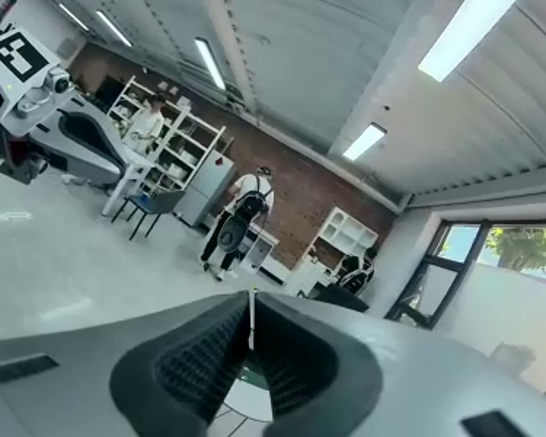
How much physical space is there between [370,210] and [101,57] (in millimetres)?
7773

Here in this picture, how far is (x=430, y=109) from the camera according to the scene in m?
2.367

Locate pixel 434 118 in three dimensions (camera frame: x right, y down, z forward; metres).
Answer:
(2.219, -1.244, 2.454)

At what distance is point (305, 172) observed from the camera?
4.638 m

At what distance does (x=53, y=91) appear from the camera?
0.462 feet

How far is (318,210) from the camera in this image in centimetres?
468.9

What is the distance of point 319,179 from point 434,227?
2467 mm

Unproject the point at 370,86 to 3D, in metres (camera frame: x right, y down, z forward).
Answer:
(1.363, -1.715, 2.536)

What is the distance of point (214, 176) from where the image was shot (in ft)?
14.083

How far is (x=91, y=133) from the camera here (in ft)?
0.635

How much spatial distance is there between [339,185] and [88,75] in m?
6.891

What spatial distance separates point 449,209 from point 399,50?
2.850 m

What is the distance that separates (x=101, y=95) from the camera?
376.4 centimetres

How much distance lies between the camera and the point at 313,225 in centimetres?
467.8

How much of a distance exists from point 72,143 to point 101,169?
4.2 cm

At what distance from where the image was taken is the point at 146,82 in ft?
13.180

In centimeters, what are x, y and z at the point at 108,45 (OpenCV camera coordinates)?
(-424.9, -437.9, 367.2)
